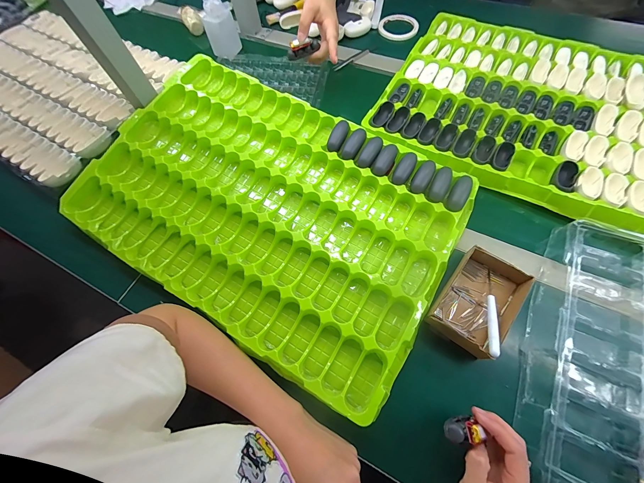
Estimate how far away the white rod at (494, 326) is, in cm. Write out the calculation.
Opposite edges: (491, 294), (494, 359)
Real size ≈ 7.7 cm
Size in the image = √((494 − 491)² + (359 − 294)²) = 65 px
Focal length ≈ 270 px
Distance from the camera = focal length × real size / size in the image = 270 × 7.7 / 65 = 32.0 cm
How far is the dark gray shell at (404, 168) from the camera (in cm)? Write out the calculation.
Opposite edges: (413, 153), (394, 184)
Real size ≈ 5.8 cm
Size in the image = √((413 − 394)² + (184 − 153)²) = 36 px
Distance from the camera = focal length × real size / size in the image = 270 × 5.8 / 36 = 43.5 cm
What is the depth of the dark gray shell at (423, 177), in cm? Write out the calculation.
Opposite edges: (431, 161), (413, 193)
Real size ≈ 5.8 cm
Size in the image = √((431 − 413)² + (193 − 161)²) = 37 px
Distance from the camera = focal length × real size / size in the image = 270 × 5.8 / 37 = 42.3 cm
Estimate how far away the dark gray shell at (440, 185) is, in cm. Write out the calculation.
Opposite edges: (448, 168), (432, 202)
Real size ≈ 5.9 cm
Size in the image = √((448 − 432)² + (202 − 168)²) = 38 px
Distance from the camera = focal length × real size / size in the image = 270 × 5.9 / 38 = 41.9 cm
